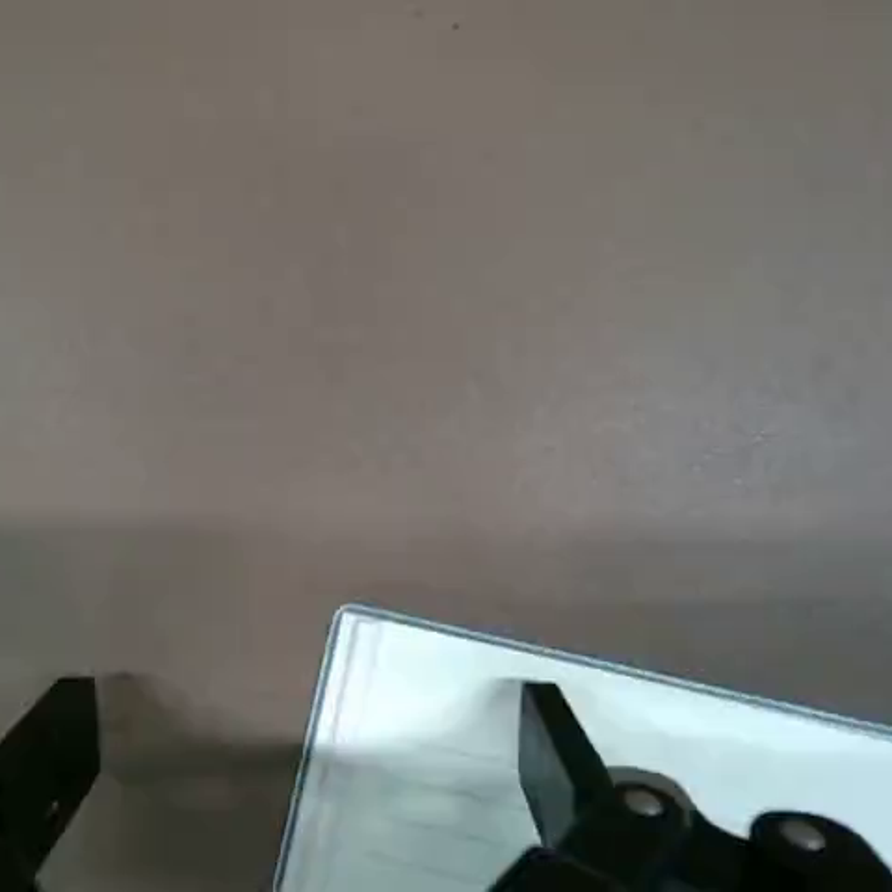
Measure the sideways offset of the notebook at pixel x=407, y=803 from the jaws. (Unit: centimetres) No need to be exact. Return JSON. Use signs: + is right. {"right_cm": 2}
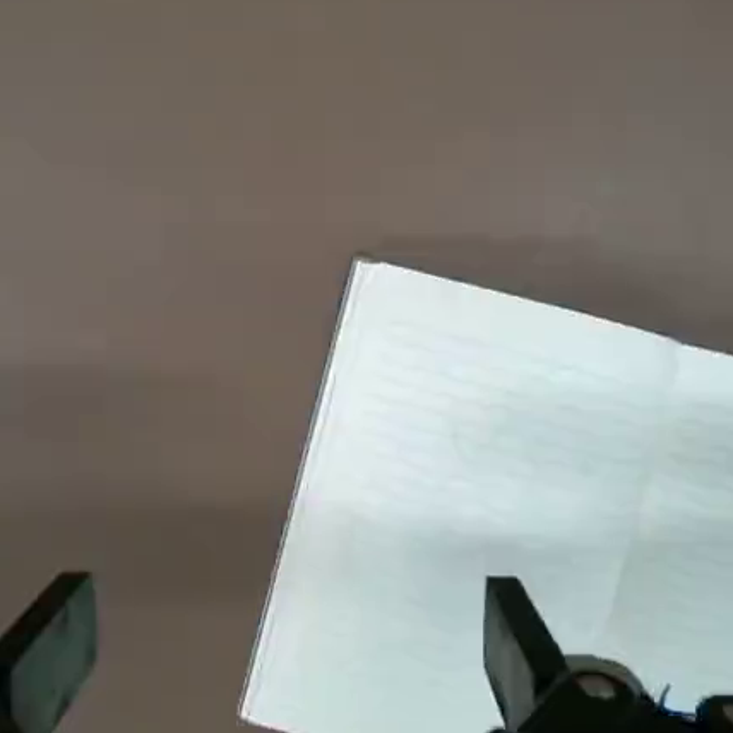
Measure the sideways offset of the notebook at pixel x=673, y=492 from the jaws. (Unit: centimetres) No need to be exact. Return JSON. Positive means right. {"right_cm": 15}
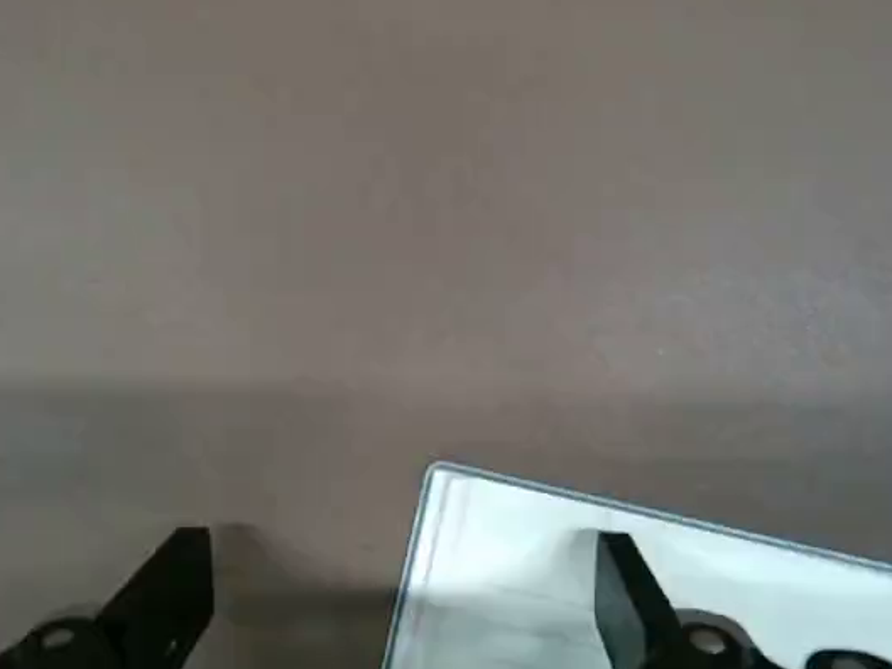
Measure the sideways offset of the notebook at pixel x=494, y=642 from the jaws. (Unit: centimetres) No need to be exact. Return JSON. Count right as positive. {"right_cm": 2}
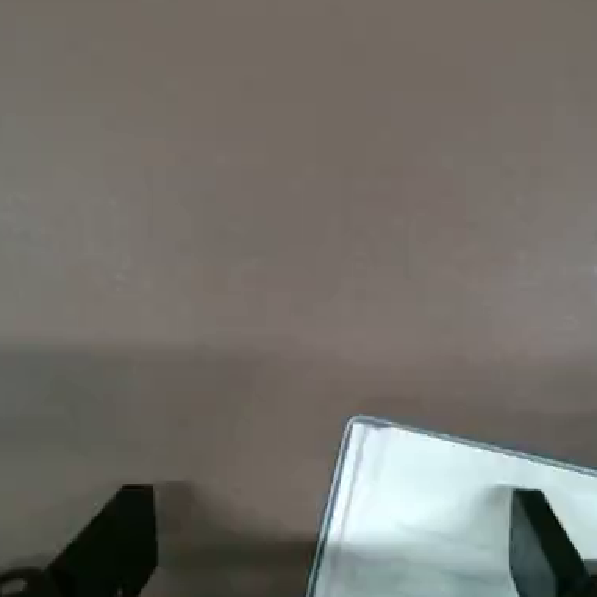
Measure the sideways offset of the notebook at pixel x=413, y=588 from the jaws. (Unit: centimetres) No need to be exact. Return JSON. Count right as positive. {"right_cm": 2}
